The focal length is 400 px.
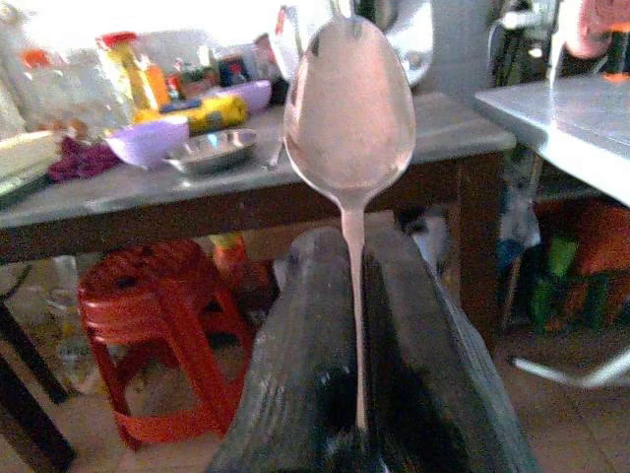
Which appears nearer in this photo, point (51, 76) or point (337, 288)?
point (337, 288)

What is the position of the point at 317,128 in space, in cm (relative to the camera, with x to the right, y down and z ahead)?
(0.1, -3.2, 12.4)

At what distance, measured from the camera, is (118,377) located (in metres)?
0.996

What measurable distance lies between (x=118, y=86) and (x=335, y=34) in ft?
3.821

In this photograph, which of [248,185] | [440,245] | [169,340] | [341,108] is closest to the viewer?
[341,108]

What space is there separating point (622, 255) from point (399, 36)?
28.27 inches

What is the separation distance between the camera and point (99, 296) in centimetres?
86.1

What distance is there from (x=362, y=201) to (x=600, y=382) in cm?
93.4

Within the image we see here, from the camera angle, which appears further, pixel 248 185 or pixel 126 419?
pixel 126 419

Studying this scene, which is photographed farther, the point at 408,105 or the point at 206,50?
the point at 206,50

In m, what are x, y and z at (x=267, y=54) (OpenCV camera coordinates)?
(-0.127, -0.478, 1.074)

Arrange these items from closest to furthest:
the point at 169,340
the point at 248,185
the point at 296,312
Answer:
the point at 296,312, the point at 248,185, the point at 169,340

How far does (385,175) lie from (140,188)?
0.563 metres

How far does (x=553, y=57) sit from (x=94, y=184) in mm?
892

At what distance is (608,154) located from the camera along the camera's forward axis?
1.368 feet

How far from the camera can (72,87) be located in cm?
113.8

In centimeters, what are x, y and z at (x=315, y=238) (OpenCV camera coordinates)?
(0.0, 0.2, 9.8)

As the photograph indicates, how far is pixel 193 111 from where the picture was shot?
866 mm

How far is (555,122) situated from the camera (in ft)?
1.769

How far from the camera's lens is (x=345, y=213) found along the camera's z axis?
12.2 centimetres

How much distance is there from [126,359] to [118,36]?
0.858m

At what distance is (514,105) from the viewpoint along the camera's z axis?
0.662 metres

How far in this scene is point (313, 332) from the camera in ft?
0.200
